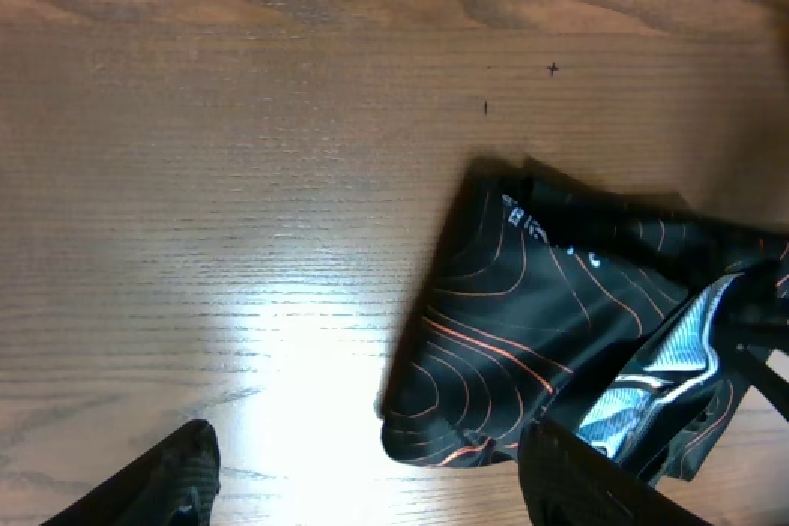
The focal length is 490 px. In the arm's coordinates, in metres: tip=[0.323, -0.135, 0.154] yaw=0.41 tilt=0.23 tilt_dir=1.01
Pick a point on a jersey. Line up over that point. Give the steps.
Jersey: pixel (562, 307)
Where the gripper would land: (307, 234)
Error right in the picture ~ 0.132 m
Error up in the picture ~ -0.038 m
Picture right, in the arm's axes = (cos(yaw), sin(yaw)) = (cos(0.41), sin(0.41)) = (0.917, 0.399)
Picture up, in the arm's axes = (-sin(yaw), cos(yaw)) = (-0.399, 0.917)
Move = error right * picture right + error up * picture up = 0.132 * (0.917, 0.399) + (-0.038) * (-0.399, 0.917) = (0.136, 0.018) m
Target = tip + move = (0.323, -0.135) + (0.136, 0.018) = (0.459, -0.117) m
Distance to move = sqrt(0.136**2 + 0.018**2) = 0.137 m
Lined up before the move (within 0.02 m)? 0.137 >= 0.02, so no
